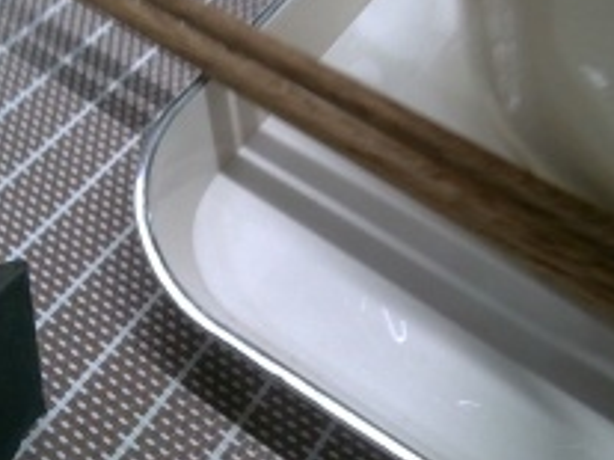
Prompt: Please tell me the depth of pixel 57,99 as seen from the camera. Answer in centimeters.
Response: Approximately 13.3 cm

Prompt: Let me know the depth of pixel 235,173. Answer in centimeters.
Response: Approximately 12.7 cm

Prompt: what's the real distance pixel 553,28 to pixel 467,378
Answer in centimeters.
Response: Approximately 5.9 cm

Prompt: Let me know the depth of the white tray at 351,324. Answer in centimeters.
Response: Approximately 11.5 cm

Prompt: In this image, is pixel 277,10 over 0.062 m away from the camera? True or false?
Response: True

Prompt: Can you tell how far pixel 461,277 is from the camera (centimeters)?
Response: Approximately 12.3 cm

